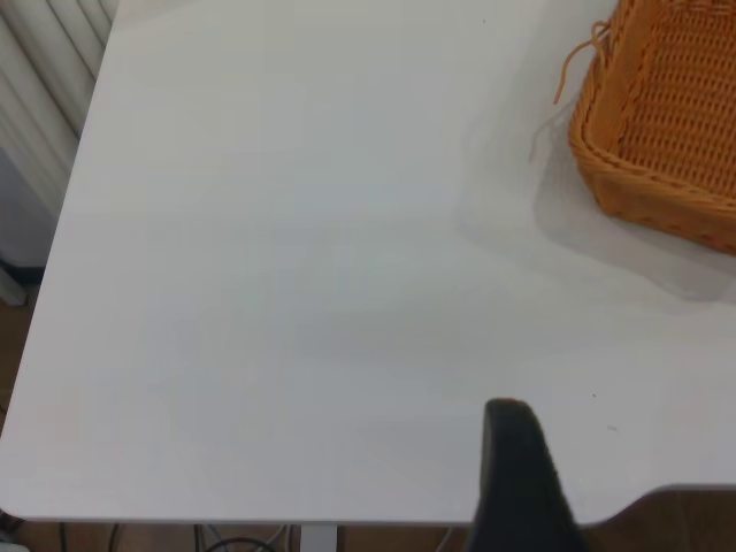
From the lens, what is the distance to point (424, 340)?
526 millimetres

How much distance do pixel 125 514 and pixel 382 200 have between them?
30.6 cm

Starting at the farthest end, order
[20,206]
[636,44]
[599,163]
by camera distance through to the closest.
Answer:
[20,206] > [636,44] > [599,163]

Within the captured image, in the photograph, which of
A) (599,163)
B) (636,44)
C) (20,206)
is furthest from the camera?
(20,206)

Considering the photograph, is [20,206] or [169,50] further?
[20,206]

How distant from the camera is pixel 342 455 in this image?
1.604ft

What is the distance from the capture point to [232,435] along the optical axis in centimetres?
50.3

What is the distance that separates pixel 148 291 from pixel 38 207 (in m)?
0.636

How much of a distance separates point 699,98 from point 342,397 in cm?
38.7

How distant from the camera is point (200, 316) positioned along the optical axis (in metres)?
0.550

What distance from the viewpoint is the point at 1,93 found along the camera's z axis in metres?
0.802

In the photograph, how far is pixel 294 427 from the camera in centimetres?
50.2

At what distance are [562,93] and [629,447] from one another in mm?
317

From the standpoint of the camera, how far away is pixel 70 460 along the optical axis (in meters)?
0.504

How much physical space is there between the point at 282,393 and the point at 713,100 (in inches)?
16.73

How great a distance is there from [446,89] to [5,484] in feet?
1.560

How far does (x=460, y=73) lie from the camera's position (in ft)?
2.123

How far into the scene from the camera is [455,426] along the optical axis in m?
0.493

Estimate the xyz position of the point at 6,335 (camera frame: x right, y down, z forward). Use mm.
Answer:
(-761, 105, 1466)

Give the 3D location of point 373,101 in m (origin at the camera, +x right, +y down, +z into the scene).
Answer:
(-0.002, -0.166, 0.639)

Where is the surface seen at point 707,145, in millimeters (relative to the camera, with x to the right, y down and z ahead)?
(265, -112, 569)

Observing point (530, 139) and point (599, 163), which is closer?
point (599, 163)

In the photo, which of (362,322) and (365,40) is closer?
(362,322)
